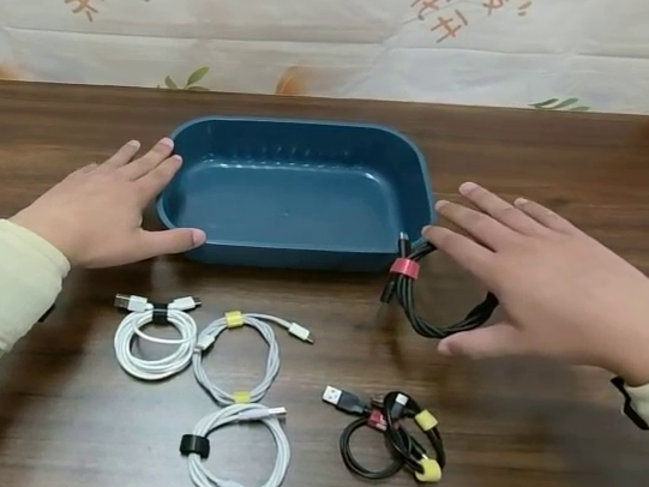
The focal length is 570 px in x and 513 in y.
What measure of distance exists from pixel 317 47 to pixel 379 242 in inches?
10.11

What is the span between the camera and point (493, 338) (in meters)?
0.41

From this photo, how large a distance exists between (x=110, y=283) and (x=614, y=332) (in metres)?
0.38

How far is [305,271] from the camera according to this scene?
535mm

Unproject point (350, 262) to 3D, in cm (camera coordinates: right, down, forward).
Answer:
(2.1, 1.8, 50.8)

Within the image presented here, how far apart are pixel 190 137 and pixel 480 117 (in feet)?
1.16

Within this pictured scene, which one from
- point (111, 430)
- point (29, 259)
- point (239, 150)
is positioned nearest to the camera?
point (29, 259)

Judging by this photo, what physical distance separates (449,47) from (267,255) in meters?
0.34

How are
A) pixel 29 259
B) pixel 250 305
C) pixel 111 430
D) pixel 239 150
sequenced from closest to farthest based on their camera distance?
pixel 29 259
pixel 111 430
pixel 250 305
pixel 239 150

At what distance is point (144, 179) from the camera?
45.7cm

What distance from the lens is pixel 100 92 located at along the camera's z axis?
25.19 inches

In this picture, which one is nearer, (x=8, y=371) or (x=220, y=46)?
(x=8, y=371)

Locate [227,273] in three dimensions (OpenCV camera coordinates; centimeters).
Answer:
(-8.9, 3.0, 52.1)

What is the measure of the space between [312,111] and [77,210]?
0.34m

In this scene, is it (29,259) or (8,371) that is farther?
(8,371)

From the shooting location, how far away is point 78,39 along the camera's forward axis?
22.47 inches

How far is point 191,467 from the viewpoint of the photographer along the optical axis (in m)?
0.42

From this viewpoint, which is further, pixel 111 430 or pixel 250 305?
pixel 250 305

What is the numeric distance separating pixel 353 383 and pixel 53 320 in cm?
25.9

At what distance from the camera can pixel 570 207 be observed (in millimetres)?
617

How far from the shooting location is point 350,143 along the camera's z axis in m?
0.58

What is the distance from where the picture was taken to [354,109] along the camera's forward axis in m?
0.68

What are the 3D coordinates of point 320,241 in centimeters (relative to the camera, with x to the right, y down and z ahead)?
(-0.5, -0.3, 52.3)
